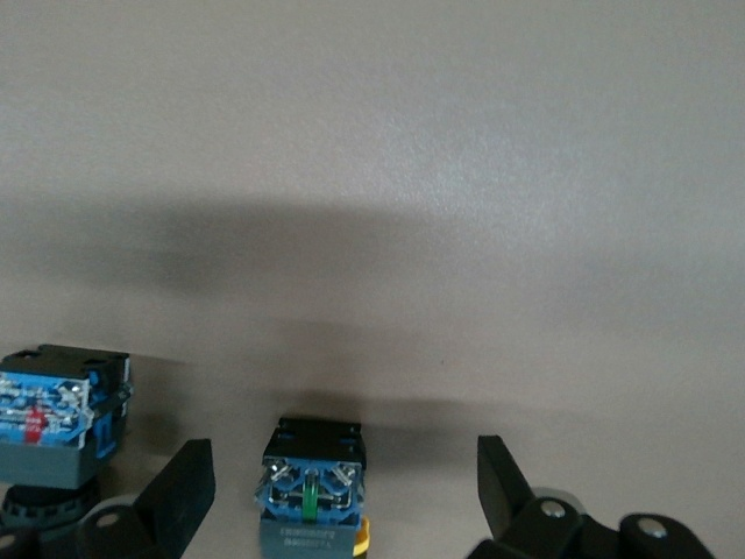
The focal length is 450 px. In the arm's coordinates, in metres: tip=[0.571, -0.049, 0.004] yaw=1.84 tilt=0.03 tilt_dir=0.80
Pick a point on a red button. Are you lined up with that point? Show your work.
Red button: at (51, 414)
Spot straight below the gripper: (345, 445)
Offset right in the picture ≈ -0.095 m
Offset up in the picture ≈ 0.020 m
Picture right, in the arm's axes = (cos(yaw), sin(yaw)) = (cos(1.84), sin(1.84)) = (-0.266, 0.964)
Picture up, in the arm's axes = (-sin(yaw), cos(yaw)) = (-0.964, -0.266)
Move = offset right × picture right + offset up × picture up = -0.095 × (-0.266, 0.964) + 0.020 × (-0.964, -0.266) = (0.006, -0.097) m
New position = tip + move = (0.571, -0.049) + (0.006, -0.097) = (0.577, -0.146) m
Length of the move = √(0.006² + (-0.097)²) = 0.097 m
Lined up (within 0.02 m)? 0.097 ≥ 0.02, so no
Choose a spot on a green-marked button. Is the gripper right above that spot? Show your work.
Green-marked button: at (309, 494)
Spot straight below the gripper: (345, 445)
Offset right in the picture ≈ -0.012 m
Offset up in the picture ≈ -0.011 m
Picture right, in the arm's axes = (cos(yaw), sin(yaw)) = (cos(1.84), sin(1.84)) = (-0.266, 0.964)
Picture up, in the arm's axes = (-sin(yaw), cos(yaw)) = (-0.964, -0.266)
Move = offset right × picture right + offset up × picture up = -0.012 × (-0.266, 0.964) + (-0.011) × (-0.964, -0.266) = (0.014, -0.009) m
New position = tip + move = (0.571, -0.049) + (0.014, -0.009) = (0.585, -0.058) m
Length of the move = √(0.014² + (-0.009)²) = 0.017 m
Lined up (within 0.02 m)? 0.017 < 0.02, so yes
